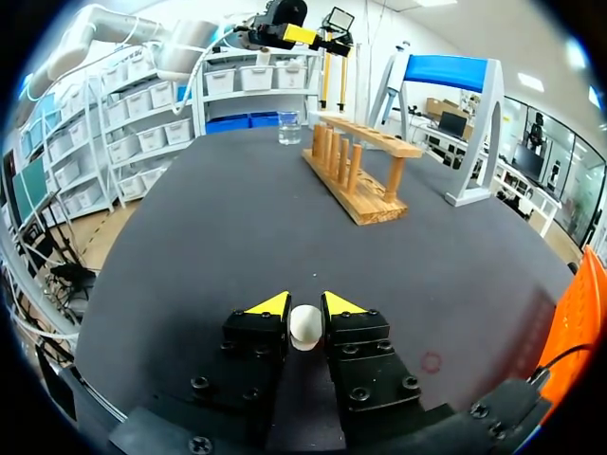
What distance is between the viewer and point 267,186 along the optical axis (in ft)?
0.92

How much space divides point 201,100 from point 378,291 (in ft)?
6.47

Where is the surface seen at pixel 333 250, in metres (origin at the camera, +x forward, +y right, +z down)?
(0.177, 0.023, 0.026)

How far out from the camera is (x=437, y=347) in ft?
0.31

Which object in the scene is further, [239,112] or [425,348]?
[239,112]

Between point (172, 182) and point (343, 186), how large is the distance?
296 mm

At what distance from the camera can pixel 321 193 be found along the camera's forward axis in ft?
0.87

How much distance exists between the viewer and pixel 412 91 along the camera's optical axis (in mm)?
2359

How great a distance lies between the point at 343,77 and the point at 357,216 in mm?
2152

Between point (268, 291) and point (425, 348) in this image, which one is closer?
point (425, 348)

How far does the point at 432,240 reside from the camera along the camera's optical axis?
18.9 cm

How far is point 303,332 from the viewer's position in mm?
87

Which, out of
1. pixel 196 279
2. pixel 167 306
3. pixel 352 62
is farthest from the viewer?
pixel 352 62

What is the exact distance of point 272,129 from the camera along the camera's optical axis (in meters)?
0.68

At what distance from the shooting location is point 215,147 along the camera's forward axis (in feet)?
1.57

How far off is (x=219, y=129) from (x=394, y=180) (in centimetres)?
181.8

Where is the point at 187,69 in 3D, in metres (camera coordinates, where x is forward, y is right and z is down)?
(0.262, -0.246, -0.311)
